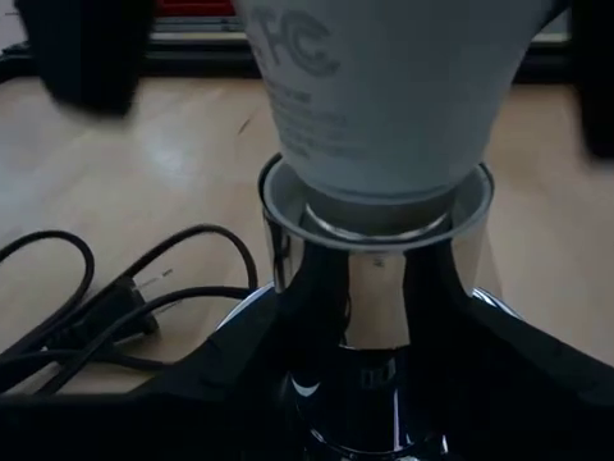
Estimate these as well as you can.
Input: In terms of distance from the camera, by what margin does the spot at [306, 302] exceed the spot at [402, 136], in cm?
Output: Approximately 2.2 centimetres
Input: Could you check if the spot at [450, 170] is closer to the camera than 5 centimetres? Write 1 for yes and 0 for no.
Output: 0
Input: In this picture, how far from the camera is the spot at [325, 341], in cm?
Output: Approximately 8.1 centimetres
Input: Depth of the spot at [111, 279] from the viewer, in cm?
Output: Approximately 21.1 centimetres
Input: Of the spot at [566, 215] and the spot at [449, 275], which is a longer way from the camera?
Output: The spot at [566, 215]
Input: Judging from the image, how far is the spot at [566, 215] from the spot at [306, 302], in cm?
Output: Approximately 20.6 centimetres
